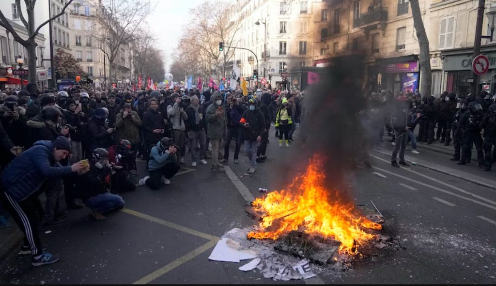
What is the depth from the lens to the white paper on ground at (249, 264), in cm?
399.4
